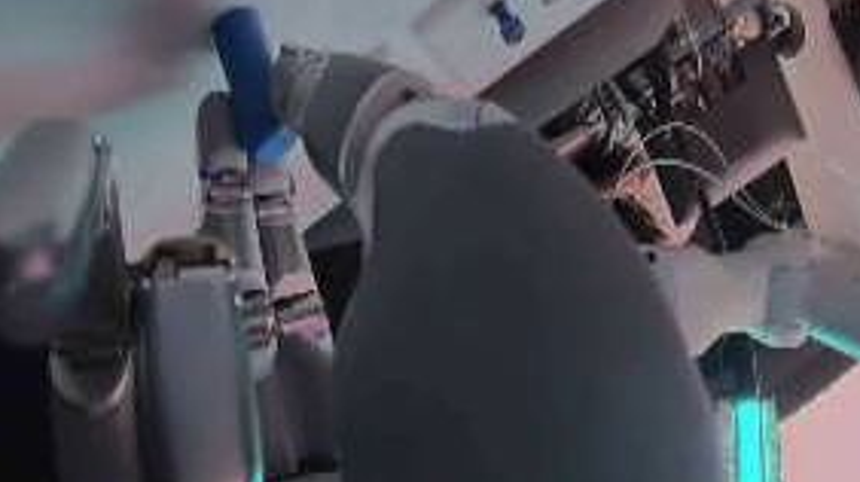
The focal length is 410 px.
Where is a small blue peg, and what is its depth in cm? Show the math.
Location: (245, 80)
Edge pixels: (230, 9), (272, 159)
Size in the image = √((272 − 230)² + (159 − 9)²) = 156 px
True size ≈ 4.3 cm
Distance from the camera = focal length × true size ÷ size in the image = 410 × 4.3 ÷ 156 = 11.3 cm
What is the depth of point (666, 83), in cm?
72.0
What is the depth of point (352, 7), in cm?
16.4
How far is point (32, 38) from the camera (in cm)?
8.7
